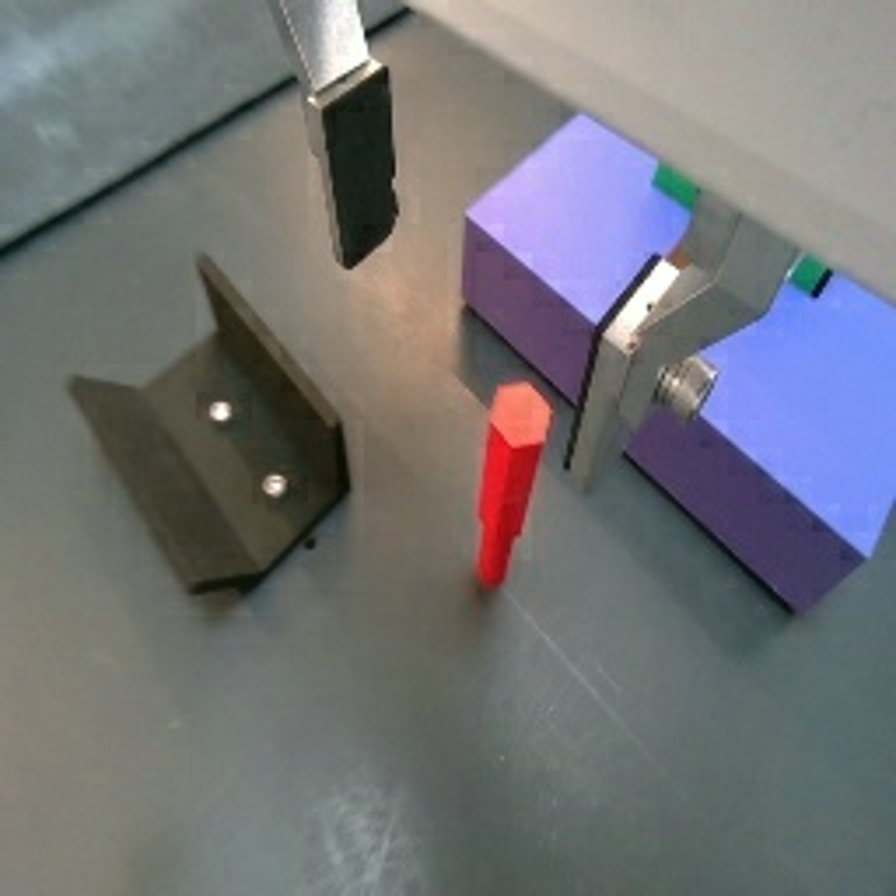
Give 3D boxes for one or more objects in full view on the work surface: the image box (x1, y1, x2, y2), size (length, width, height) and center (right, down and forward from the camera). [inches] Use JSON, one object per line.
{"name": "red hexagonal peg", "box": [476, 382, 553, 588], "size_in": [0.8, 0.8, 3.9], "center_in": [0.9, 0.8, 9.2]}
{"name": "black metal bracket", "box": [70, 256, 350, 595], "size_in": [4.7, 3.4, 1.9], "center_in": [-4.7, -0.2, 10.9]}

